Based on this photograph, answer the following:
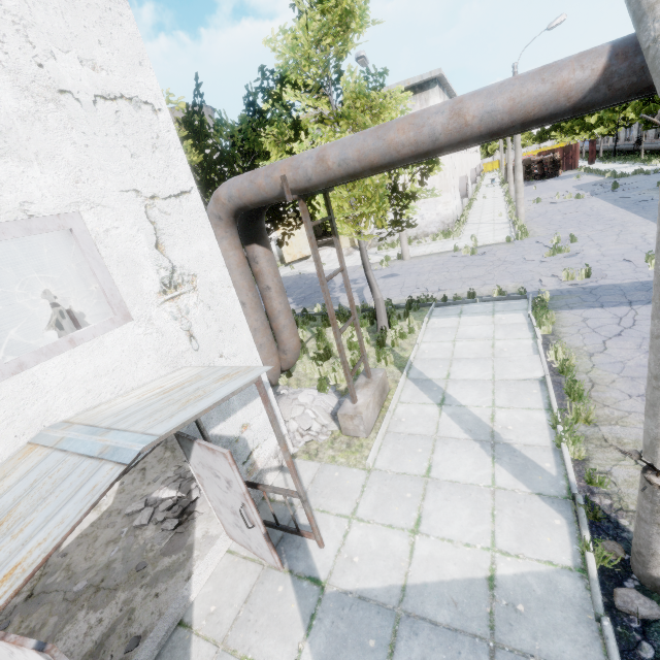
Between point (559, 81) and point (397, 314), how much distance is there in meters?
9.39

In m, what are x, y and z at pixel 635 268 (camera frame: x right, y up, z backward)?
(10.24, 2.06, -11.05)

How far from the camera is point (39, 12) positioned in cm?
344

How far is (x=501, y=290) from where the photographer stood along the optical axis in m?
11.4

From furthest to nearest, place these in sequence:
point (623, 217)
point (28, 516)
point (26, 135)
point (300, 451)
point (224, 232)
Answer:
1. point (623, 217)
2. point (300, 451)
3. point (224, 232)
4. point (26, 135)
5. point (28, 516)

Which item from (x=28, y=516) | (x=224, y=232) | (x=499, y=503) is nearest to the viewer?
(x=28, y=516)

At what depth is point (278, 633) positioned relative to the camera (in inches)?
159

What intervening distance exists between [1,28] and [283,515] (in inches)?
272

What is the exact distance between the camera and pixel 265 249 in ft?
23.8

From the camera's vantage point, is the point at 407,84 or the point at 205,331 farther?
the point at 407,84

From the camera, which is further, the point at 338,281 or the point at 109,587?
the point at 338,281

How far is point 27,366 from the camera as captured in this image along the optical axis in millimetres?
3223

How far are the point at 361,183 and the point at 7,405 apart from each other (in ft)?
26.7

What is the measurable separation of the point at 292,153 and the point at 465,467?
8.56 meters

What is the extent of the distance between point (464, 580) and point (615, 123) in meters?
57.9

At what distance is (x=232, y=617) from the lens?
434 cm

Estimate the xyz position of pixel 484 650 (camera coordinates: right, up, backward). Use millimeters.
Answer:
(1612, -3349, -3451)

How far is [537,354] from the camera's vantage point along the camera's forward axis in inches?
315

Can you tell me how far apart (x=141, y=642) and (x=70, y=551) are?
2781 mm

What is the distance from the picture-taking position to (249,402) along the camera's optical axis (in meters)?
5.89

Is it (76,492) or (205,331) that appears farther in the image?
(205,331)

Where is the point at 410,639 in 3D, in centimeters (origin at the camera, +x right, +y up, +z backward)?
(90, -345, -368)

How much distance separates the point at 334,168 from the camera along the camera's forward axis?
481cm
